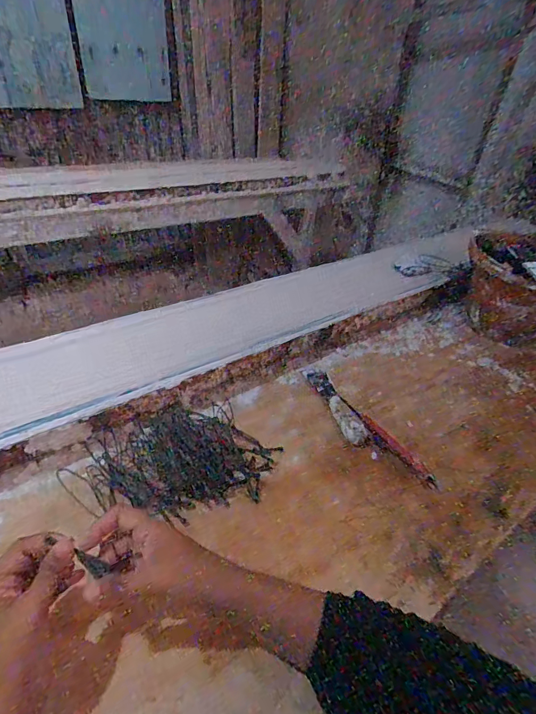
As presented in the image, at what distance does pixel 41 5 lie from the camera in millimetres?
1620

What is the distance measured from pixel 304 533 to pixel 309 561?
0.033 m

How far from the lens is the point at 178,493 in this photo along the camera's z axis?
47.5 centimetres

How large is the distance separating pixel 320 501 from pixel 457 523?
0.534 feet

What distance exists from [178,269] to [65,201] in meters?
0.405

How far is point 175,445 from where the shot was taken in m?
0.526

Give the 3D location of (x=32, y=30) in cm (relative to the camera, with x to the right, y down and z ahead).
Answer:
(-99.3, -137.6, 164.7)

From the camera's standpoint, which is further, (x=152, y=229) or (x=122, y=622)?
(x=152, y=229)

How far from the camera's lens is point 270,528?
1.487ft

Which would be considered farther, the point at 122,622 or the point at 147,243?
the point at 147,243

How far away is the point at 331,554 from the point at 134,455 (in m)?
0.272

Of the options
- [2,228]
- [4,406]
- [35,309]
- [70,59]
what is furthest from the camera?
[70,59]

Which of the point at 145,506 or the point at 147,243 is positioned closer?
the point at 145,506

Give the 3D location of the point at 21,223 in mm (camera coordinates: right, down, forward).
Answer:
(-754, -408, 1193)

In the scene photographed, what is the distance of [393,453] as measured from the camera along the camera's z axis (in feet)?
1.784

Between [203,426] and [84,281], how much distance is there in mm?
1029

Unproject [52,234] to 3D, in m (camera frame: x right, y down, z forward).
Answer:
(-0.688, -0.394, 1.251)

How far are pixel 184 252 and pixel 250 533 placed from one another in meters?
1.080

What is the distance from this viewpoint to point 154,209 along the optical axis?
1347 mm

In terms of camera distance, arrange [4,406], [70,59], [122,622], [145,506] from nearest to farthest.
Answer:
[122,622], [145,506], [4,406], [70,59]

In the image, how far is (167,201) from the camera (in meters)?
1.418

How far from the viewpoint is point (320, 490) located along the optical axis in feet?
1.662

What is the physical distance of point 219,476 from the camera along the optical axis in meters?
0.496
